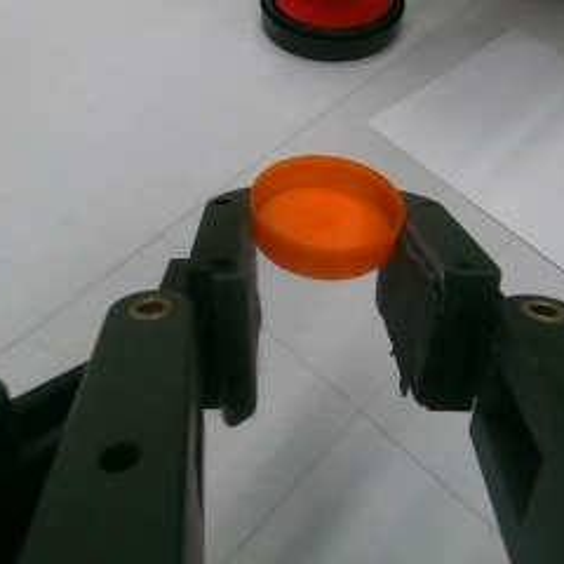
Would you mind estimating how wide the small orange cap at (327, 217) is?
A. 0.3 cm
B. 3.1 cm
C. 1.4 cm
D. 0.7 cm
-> B
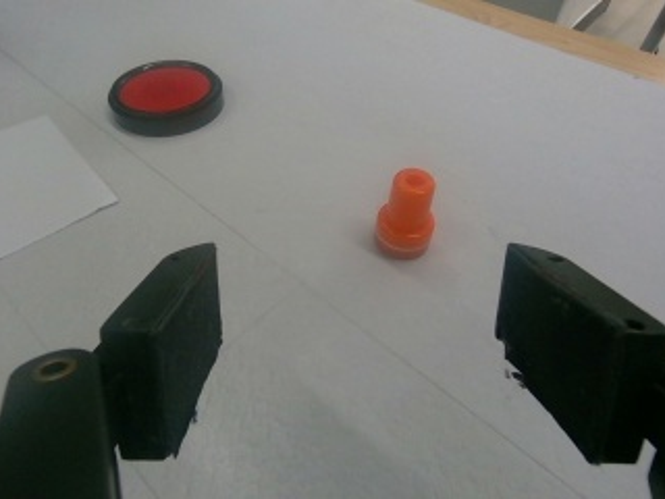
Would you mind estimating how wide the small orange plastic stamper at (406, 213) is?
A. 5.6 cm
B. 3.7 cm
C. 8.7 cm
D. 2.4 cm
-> D
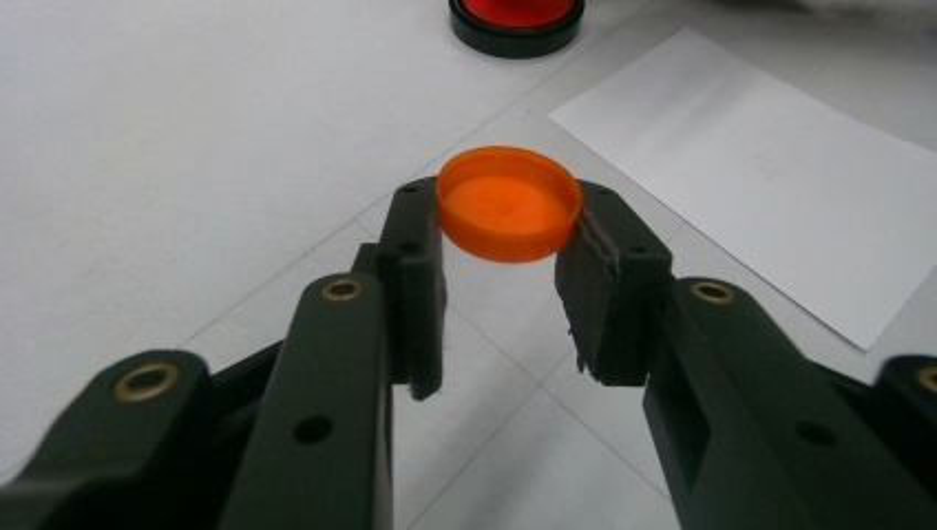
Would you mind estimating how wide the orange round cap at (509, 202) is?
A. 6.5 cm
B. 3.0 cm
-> B
